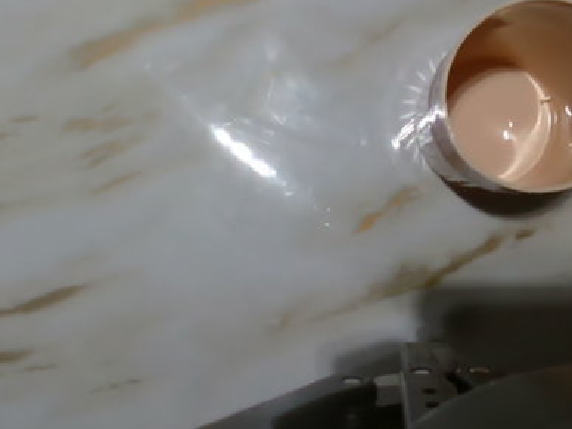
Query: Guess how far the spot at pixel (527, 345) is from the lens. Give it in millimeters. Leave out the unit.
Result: 374
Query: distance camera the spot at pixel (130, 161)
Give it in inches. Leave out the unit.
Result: 15.3
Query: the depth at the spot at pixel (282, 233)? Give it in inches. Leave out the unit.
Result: 15.1
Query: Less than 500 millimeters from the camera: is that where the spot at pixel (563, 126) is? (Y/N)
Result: Y
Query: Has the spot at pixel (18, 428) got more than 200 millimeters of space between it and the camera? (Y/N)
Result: Y
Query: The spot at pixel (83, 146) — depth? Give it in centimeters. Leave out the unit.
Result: 38.9
